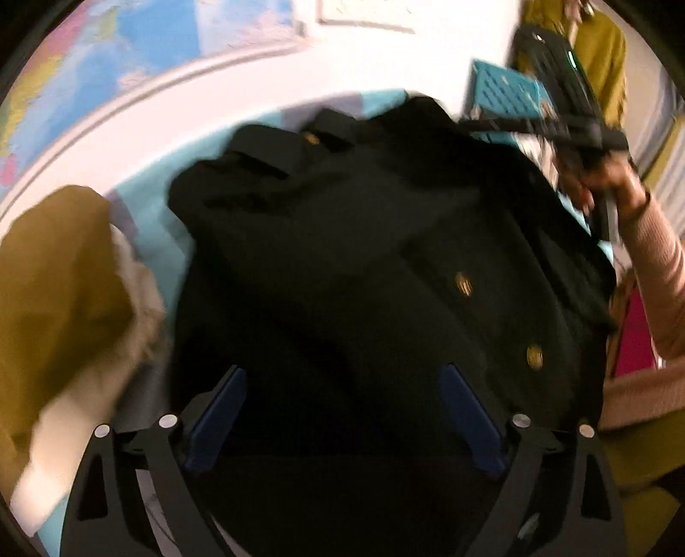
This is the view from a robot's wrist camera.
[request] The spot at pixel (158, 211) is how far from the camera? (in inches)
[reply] 10.4 in, roughly.
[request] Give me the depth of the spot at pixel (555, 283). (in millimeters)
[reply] Around 194 mm.
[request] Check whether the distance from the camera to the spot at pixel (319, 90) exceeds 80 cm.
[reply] Nope.
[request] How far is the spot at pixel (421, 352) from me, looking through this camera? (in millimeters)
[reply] Roughly 162 mm.
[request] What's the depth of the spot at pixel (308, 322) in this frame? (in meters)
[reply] I'd estimate 0.167 m.
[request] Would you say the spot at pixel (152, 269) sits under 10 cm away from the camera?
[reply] Nope.
